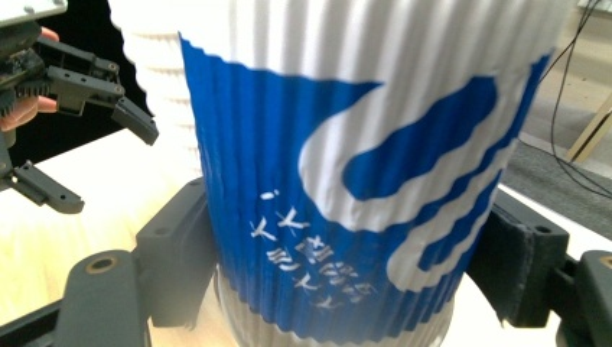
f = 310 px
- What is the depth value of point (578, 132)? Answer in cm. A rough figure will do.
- It's 138 cm away.
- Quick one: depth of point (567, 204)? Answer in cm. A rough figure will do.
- Close to 120 cm.
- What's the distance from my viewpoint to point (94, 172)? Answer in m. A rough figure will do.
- I'd say 0.47 m.
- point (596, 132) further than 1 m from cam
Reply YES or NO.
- YES
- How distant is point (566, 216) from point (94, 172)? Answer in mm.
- roughly 1476 mm
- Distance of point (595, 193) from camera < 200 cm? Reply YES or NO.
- YES
